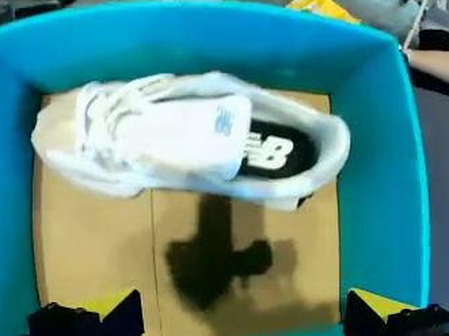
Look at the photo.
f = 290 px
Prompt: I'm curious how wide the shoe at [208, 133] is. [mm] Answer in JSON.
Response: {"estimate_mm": 85}

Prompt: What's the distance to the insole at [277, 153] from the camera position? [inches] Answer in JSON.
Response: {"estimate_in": 10.5}

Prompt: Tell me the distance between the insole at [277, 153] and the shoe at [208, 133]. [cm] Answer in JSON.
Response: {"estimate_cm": 9.1}

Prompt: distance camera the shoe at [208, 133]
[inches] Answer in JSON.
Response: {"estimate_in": 7.7}

